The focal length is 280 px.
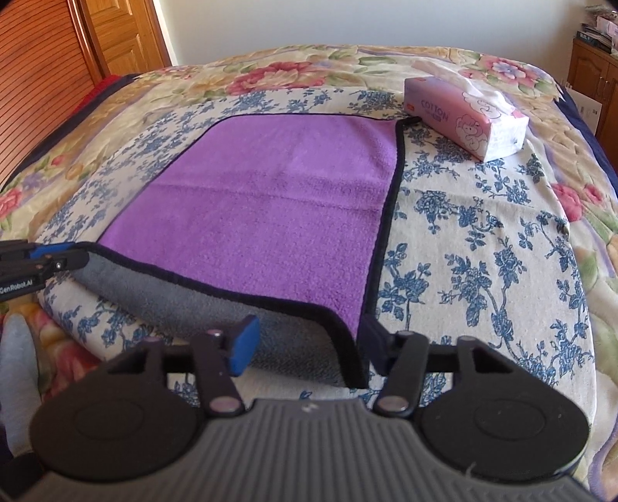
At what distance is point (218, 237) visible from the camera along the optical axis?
231 mm

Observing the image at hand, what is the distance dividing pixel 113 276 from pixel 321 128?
287 millimetres

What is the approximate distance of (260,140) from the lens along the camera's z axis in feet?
1.094

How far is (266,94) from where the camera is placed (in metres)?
0.455

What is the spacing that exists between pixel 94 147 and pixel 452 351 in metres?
0.757

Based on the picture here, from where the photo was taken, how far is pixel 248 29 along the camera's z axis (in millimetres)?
1267

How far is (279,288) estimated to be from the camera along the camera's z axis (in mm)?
192

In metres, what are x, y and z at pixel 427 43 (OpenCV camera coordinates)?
(0.608, -1.084, 1.094)

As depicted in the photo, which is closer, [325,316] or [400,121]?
[325,316]

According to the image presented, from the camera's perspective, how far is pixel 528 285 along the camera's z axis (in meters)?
0.170

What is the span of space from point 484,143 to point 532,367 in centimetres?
23.1

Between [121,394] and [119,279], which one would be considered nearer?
[121,394]

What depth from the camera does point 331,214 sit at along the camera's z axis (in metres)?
0.233

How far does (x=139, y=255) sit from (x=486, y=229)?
30.7 cm

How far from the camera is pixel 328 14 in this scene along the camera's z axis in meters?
1.116

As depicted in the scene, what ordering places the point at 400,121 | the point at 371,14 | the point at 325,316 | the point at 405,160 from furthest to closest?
the point at 371,14 > the point at 400,121 > the point at 405,160 > the point at 325,316

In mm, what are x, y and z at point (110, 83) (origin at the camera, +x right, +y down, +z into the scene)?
(-707, -597, 689)

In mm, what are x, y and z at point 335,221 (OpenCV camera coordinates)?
(20, -25, 226)

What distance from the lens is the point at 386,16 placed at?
1.045 m

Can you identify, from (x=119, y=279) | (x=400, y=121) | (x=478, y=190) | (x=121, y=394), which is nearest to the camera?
(x=121, y=394)

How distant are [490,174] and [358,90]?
0.262m

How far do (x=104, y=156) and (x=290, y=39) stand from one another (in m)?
1.324

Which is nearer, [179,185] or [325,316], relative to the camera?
[325,316]
